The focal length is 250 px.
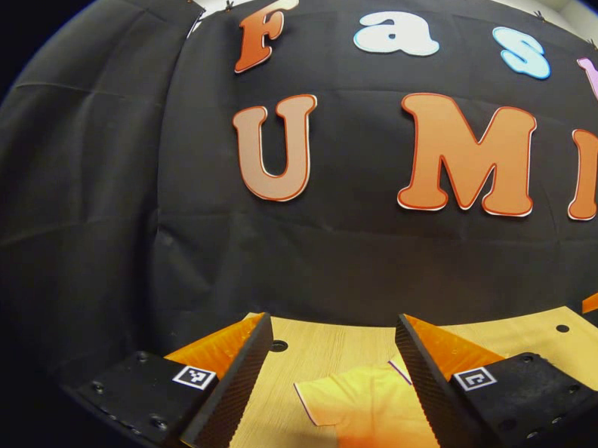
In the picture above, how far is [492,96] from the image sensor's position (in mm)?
296

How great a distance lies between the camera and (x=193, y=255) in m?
0.66

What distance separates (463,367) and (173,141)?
77.3cm

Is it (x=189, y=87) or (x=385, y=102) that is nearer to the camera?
(x=385, y=102)

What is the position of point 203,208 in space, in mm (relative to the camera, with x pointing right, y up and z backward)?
(-265, 45, -629)

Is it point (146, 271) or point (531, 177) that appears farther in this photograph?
point (146, 271)

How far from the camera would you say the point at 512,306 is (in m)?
0.41

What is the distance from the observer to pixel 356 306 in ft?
1.83

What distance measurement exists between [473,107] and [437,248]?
0.35 m

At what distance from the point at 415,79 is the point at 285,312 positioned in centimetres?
71.9

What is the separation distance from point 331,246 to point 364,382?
340mm

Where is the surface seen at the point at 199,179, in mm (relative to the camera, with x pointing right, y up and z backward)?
(-276, 135, -616)

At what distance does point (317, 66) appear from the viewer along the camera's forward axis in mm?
427

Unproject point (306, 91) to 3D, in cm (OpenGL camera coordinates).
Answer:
(0.6, 32.4, -45.2)

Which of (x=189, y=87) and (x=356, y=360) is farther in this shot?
(x=189, y=87)

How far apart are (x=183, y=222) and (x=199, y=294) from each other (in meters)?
0.25

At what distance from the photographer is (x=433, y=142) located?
37.8 cm

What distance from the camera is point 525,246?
13.90 inches

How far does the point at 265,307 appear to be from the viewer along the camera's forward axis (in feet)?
2.13

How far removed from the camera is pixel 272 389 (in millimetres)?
325

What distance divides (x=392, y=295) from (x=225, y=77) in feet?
2.57
